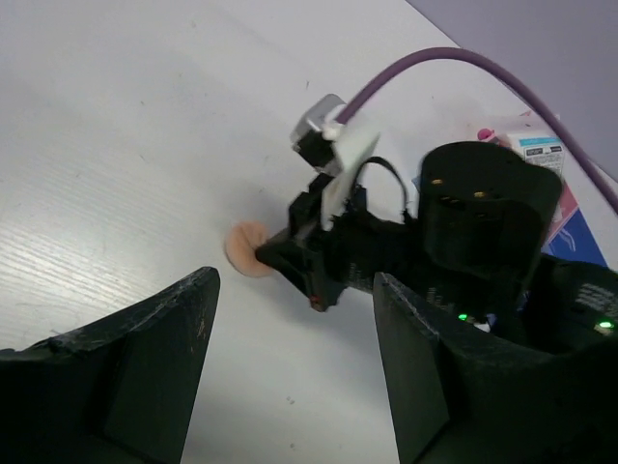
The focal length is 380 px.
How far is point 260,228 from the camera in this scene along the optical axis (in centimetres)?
38.9

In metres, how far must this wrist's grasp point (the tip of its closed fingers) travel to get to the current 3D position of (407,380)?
0.07

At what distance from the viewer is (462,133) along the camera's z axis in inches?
23.41

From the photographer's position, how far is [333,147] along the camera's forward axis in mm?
231

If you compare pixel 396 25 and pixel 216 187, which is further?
pixel 396 25

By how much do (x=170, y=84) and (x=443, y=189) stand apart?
305 mm

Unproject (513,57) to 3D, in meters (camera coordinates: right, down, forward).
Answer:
(0.356, -0.310, 0.654)

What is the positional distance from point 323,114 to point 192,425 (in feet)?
0.90

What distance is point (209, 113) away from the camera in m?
0.39

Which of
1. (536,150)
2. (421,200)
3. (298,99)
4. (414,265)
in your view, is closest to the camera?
(421,200)

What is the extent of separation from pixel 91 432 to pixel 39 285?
0.28m

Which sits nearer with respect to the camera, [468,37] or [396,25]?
[396,25]

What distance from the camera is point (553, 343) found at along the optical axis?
0.20 metres

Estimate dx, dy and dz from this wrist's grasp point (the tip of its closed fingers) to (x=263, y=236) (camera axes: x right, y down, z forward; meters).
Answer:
(-0.041, -0.016, 0.237)

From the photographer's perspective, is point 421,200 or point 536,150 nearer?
point 421,200

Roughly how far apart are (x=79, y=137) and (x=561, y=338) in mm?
383

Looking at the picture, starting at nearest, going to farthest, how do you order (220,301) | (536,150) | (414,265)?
(414,265) < (220,301) < (536,150)

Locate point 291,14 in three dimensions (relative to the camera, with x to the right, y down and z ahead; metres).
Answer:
(-0.023, -0.280, 0.475)

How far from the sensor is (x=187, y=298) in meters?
0.12

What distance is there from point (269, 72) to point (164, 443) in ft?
1.38

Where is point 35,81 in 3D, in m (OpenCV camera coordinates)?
(-0.232, -0.130, 0.318)

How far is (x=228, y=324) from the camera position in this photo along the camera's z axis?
355 mm

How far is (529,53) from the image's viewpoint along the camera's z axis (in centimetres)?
64.1

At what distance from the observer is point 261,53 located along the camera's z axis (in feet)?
1.44

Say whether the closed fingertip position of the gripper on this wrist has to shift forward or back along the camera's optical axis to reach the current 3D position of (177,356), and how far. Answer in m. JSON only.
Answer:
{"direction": "back", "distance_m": 0.043}

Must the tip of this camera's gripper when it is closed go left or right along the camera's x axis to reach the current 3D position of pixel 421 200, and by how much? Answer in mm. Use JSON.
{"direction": "right", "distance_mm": 67}

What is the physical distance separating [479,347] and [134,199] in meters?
0.33
